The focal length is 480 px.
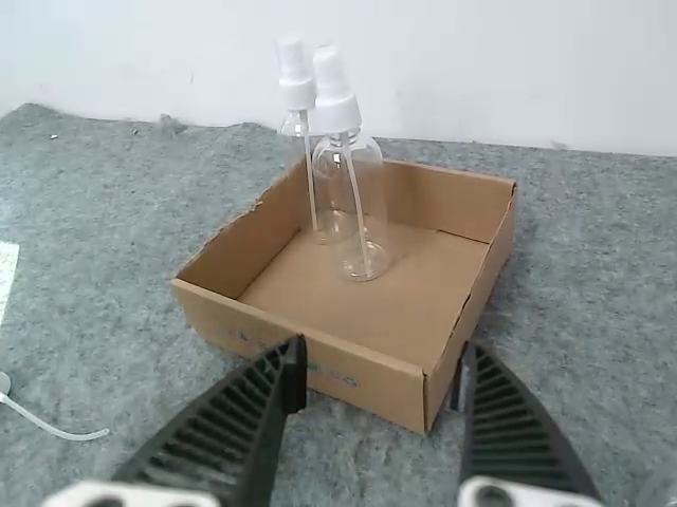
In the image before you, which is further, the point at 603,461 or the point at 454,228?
the point at 454,228

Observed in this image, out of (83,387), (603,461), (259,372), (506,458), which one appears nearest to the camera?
(506,458)

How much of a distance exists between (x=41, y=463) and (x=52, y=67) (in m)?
0.624

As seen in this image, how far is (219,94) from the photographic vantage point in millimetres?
645

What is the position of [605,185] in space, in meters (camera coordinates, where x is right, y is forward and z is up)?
(0.244, 0.454, 0.066)

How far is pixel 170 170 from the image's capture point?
23.00 inches

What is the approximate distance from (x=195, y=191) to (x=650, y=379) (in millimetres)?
462

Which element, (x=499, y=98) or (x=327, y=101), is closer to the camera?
(x=327, y=101)

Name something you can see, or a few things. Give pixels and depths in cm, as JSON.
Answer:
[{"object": "box", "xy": [350, 358], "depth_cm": 26.4}]

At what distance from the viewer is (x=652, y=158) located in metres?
0.480

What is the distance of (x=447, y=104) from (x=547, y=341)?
0.322 meters

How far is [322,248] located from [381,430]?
193 millimetres

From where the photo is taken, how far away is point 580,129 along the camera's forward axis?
51.7 centimetres

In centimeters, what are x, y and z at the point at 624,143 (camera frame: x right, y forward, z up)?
(29.5, 51.0, 11.9)

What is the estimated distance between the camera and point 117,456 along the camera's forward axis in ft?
1.027

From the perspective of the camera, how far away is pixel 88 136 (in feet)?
2.215

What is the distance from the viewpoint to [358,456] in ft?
0.943

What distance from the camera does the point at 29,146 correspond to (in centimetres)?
67.7
